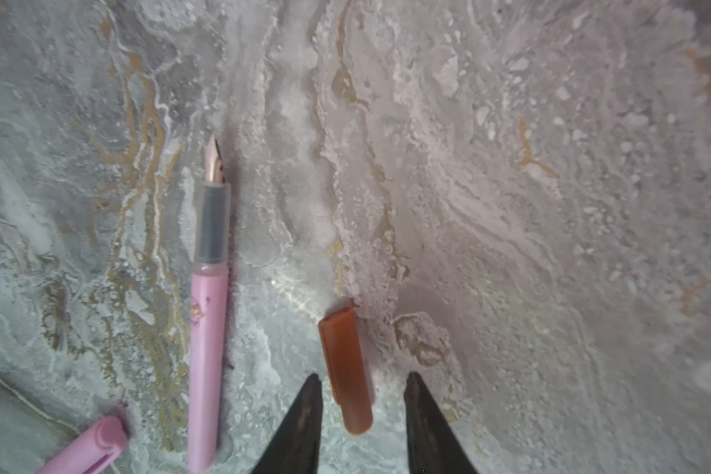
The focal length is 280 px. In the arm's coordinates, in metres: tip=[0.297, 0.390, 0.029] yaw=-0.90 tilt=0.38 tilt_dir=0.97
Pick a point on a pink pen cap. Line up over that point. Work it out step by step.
Pink pen cap: pixel (85, 453)
Where the gripper would land: (363, 378)
Offset right in the image ≈ -0.116 m
Offset up in the image ≈ -0.040 m
Image right, in the arm's axes = (cos(yaw), sin(yaw)) = (cos(-0.90), sin(-0.90)) = (0.622, -0.783)
Image up, in the arm's axes = (-sin(yaw), cos(yaw)) = (0.783, 0.622)
Move = offset right × image right + offset up × image up = -0.116 × (0.622, -0.783) + (-0.040) × (0.783, 0.622) = (-0.103, 0.066) m
Target = tip + move = (0.297, 0.390) + (-0.103, 0.066) = (0.194, 0.456) m
Length of the move = √((-0.103)² + 0.066²) = 0.122 m
Lined up already (within 0.02 m)? 0.122 ≥ 0.02, so no
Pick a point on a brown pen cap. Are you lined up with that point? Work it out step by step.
Brown pen cap: pixel (344, 371)
Where the gripper would land: (363, 378)
Offset right in the image ≈ -0.007 m
Offset up in the image ≈ 0.003 m
Image right, in the arm's axes = (cos(yaw), sin(yaw)) = (cos(-0.90), sin(-0.90)) = (0.622, -0.783)
Image up, in the arm's axes = (-sin(yaw), cos(yaw)) = (0.783, 0.622)
Move = offset right × image right + offset up × image up = -0.007 × (0.622, -0.783) + 0.003 × (0.783, 0.622) = (-0.002, 0.007) m
Target = tip + move = (0.297, 0.390) + (-0.002, 0.007) = (0.295, 0.397) m
Length of the move = √((-0.002)² + 0.007²) = 0.007 m
Lined up (within 0.02 m)? 0.007 < 0.02, so yes
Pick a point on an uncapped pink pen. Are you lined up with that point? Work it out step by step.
Uncapped pink pen: pixel (207, 352)
Where the gripper would land: (363, 378)
Offset right in the image ≈ -0.059 m
Offset up in the image ≈ 0.006 m
Image right, in the arm's axes = (cos(yaw), sin(yaw)) = (cos(-0.90), sin(-0.90)) = (0.622, -0.783)
Image up, in the arm's axes = (-sin(yaw), cos(yaw)) = (0.783, 0.622)
Move = offset right × image right + offset up × image up = -0.059 × (0.622, -0.783) + 0.006 × (0.783, 0.622) = (-0.032, 0.050) m
Target = tip + move = (0.297, 0.390) + (-0.032, 0.050) = (0.265, 0.440) m
Length of the move = √((-0.032)² + 0.050²) = 0.059 m
Lined up (within 0.02 m)? 0.059 ≥ 0.02, so no
